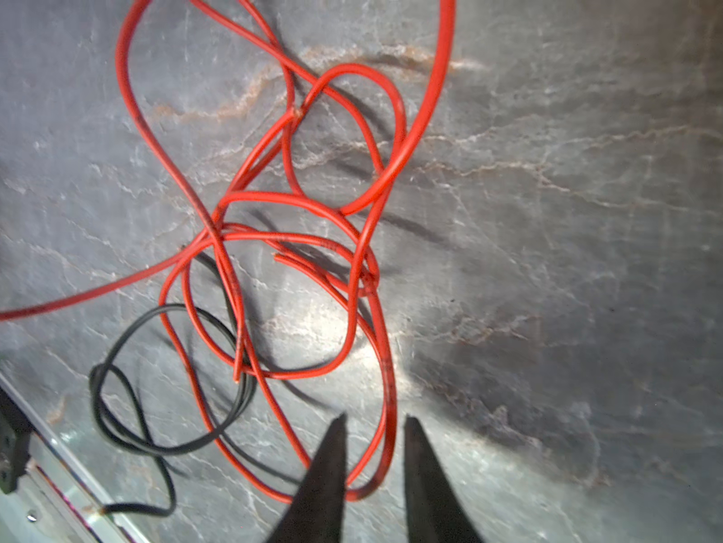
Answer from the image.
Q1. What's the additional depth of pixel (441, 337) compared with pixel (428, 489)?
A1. 2 in

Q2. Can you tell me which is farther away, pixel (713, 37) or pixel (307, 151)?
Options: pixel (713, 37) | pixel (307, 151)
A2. pixel (307, 151)

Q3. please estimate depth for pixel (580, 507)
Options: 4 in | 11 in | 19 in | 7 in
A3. 4 in

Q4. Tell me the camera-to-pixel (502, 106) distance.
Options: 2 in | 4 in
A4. 4 in

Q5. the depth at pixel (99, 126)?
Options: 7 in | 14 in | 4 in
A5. 7 in

